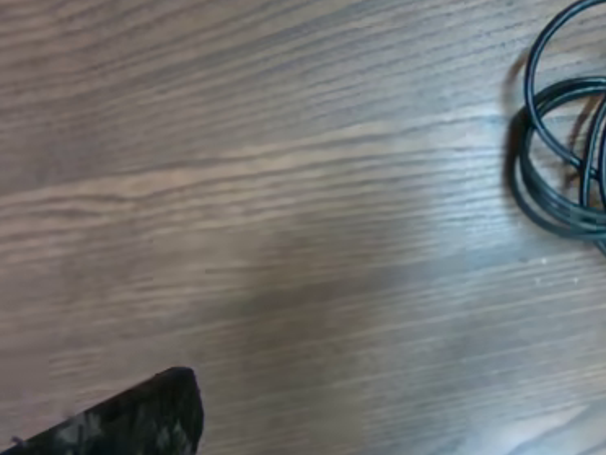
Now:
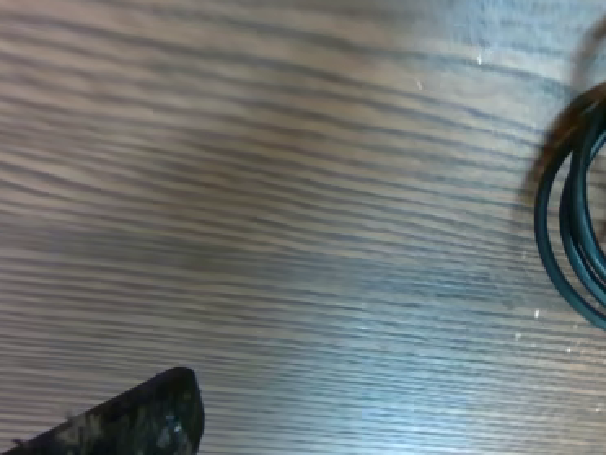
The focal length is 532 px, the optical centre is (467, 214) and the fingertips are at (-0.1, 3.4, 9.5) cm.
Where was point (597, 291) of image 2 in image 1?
[566, 219]
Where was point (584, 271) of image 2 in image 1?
[554, 211]
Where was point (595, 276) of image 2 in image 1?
[560, 210]
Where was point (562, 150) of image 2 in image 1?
[514, 151]
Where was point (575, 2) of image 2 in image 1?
[489, 70]
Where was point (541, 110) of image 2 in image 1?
[494, 134]
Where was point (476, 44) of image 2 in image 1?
[442, 112]
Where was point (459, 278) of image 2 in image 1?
[486, 252]
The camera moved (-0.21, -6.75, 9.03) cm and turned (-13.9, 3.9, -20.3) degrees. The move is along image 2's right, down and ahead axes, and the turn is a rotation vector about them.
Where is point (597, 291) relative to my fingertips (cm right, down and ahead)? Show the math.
In image 1: (566, 219)
Lens distortion: small
Without the rotation = (566, 219) rotated by (13.9, -3.9, 20.3) degrees = (546, 120)
Disparity in y = 120 − 291 = -171 px
Pixels from centre = 120 − 214 = -94 px
Depth = (focal length × move down − pixels from centre × move ahead) / disparity = (532 × (-6.75) − (-94) × 9.03) / (-171) = (-3591 − (-848.82)) / (-171) = -2742.18 / (-171) = 16.0 cm
Right of the camera = (x − centre x) × depth / focal length = (597 − 467) × 16.0 / 532 = 3.9 cm
Down from the camera = (y − centre y) × depth / focal length = (291 − 214) × 16.0 / 532 = 2.3 cm
From the fingertips = (right, down, depth) − fingertips = (3.9, 2.3, 16.0) − (-0.1, 3.4, 9.5) = (4.0, -1.1, 6.5) cm
Would the fingertips close on that exact spot? no
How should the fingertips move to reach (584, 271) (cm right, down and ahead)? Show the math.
In image 1: (554, 211)
Lens distortion: small
Without the rotation = (554, 211) rotated by (13.9, -3.9, 20.3) degrees = (538, 108)
Disparity in y = 108 − 271 = -163 px
Pixels from centre = 108 − 214 = -106 px
Depth = (focal length × move down − pixels from centre × move ahead) / disparity = (532 × (-6.75) − (-106) × 9.03) / (-163) = (-3591 − (-957.18)) / (-163) = -2633.82 / (-163) = 16.2 cm
Right of the camera = (x − centre x) × depth / focal length = (584 − 467) × 16.2 / 532 = 3.6 cm
Down from the camera = (y − centre y) × depth / focal length = (271 − 214) × 16.2 / 532 = 1.7 cm
From the fingertips = (right, down, depth) − fingertips = (3.6, 1.7, 16.2) − (-0.1, 3.4, 9.5) = (3.7, -1.7, 6.7) cm
Would the fingertips close on that exact spot? no
